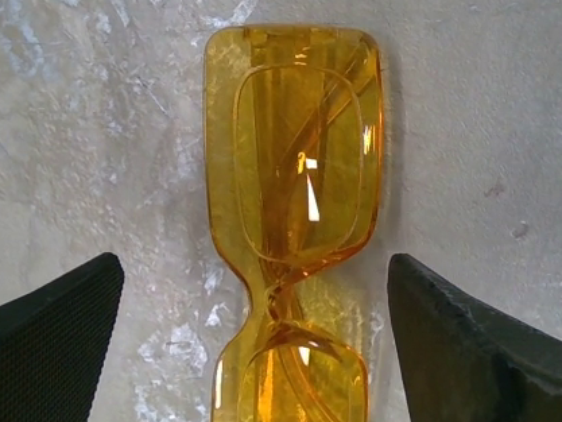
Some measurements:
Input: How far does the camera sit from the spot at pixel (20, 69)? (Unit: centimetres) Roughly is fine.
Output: Approx. 16 centimetres
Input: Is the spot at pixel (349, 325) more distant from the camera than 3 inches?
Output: Yep
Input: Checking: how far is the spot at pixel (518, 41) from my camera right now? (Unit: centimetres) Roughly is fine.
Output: Approx. 14 centimetres
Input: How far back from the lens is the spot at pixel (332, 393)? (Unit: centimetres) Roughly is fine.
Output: Approx. 17 centimetres
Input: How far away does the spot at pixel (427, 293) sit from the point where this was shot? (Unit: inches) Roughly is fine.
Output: Approx. 5 inches
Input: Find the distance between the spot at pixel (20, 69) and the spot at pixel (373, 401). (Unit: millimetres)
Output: Approx. 156 millimetres
